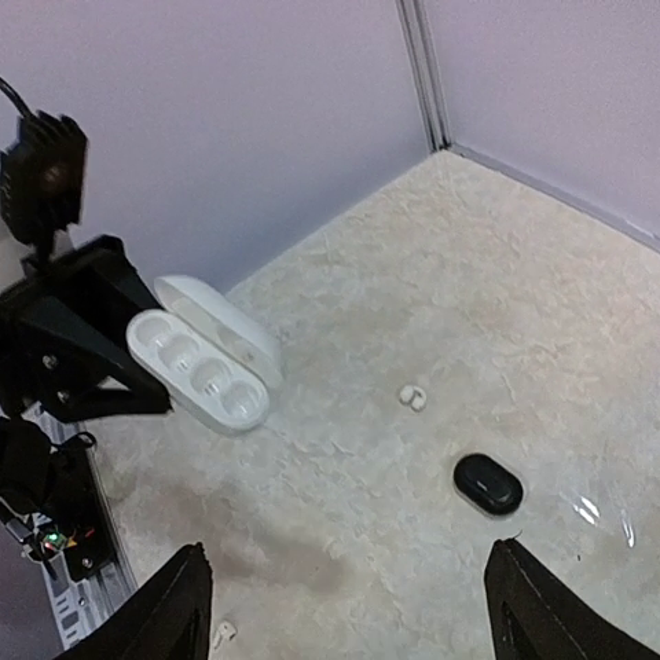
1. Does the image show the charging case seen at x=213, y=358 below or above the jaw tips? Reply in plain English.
The charging case seen at x=213, y=358 appears above the jaw tips in the image.
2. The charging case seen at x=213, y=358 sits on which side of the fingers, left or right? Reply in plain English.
Should be left.
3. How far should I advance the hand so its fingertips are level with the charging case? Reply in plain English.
Roughly 0.090 m ahead of the tips.
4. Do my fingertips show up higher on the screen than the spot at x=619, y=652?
Yes.
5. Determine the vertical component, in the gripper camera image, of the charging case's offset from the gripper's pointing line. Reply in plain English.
Nudge it 0.004 m up.
